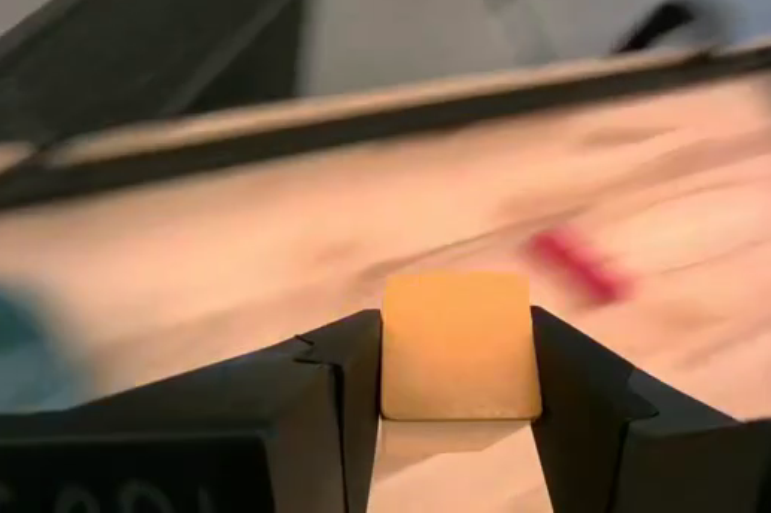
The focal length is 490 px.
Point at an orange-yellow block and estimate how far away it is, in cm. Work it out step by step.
Pixel: (460, 364)
Endpoints: (384, 345), (533, 345)
Span in the image = 533 - 384 = 149 px
Real span ≈ 2.8 cm
Distance from the camera = focal length * real span / span in the image = 490 * 2.8 / 149 = 9.2 cm
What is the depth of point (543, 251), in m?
0.376
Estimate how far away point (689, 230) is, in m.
0.429
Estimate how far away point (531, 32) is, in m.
1.719
